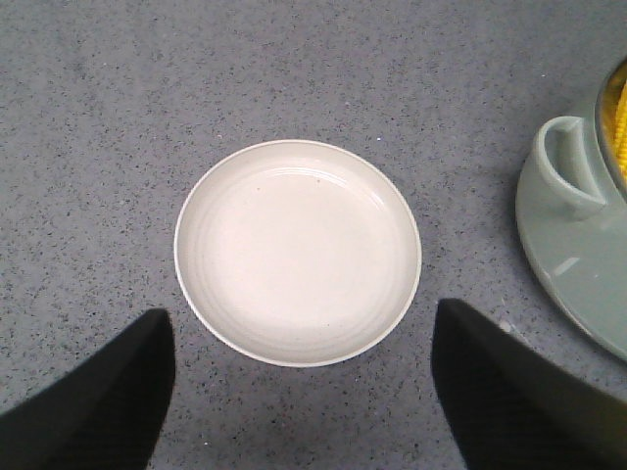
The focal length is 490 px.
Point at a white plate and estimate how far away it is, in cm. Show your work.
Position in the image: (299, 255)
Edges: (174, 253), (420, 253)
Size in pixels = 420 − 174 = 246 px
True size ≈ 19.1 cm
Depth = focal length × true size / size in pixels = 490 × 19.1 / 246 = 38.0 cm
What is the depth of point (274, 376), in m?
0.358
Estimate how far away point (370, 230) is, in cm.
41.3
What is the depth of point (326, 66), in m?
0.515
